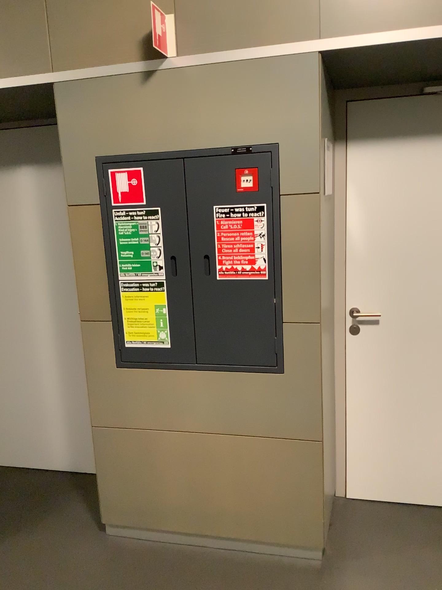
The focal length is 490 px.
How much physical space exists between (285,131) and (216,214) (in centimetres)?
41

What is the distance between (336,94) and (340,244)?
26.7 inches

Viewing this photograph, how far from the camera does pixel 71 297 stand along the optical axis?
2748mm

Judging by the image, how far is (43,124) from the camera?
253 centimetres

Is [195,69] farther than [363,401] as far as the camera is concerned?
No

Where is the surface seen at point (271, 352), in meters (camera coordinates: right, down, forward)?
(0.21, 0.26, 2.01)

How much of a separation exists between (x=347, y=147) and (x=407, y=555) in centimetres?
183

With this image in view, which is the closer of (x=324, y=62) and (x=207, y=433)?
(x=324, y=62)

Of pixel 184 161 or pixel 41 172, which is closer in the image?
pixel 184 161

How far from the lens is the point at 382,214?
227 cm

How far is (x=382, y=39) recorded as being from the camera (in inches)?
66.1

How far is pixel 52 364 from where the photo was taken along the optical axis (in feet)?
9.30

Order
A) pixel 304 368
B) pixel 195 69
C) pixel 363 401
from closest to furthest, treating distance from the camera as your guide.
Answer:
pixel 195 69
pixel 304 368
pixel 363 401

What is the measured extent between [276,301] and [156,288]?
510 millimetres

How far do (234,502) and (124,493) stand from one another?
21.0 inches

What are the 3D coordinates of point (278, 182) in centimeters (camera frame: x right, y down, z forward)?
(22, -40, 183)

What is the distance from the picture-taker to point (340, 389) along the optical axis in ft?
8.18

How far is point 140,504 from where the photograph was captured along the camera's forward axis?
2309 mm

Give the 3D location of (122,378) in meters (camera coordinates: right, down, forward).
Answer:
(-0.44, 0.40, 2.19)

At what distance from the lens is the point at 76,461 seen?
294 centimetres

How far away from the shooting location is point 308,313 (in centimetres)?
201

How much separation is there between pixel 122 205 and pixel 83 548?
1594 mm

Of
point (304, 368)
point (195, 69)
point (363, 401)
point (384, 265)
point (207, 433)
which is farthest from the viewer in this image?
point (363, 401)
